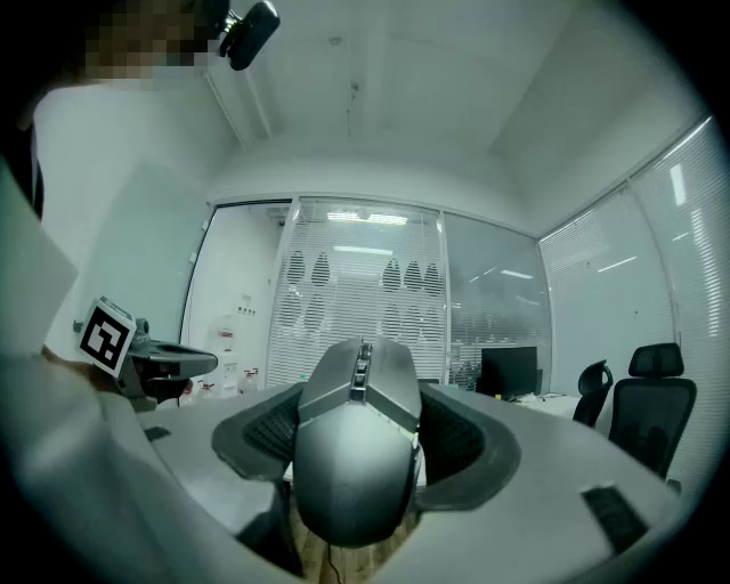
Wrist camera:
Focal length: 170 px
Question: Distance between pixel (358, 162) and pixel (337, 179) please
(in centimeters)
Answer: 30.5 centimeters.

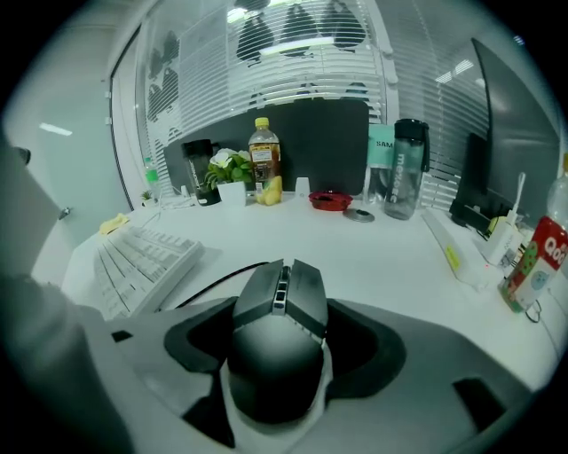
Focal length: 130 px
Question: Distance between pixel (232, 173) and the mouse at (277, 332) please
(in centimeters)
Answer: 30.2 centimeters.

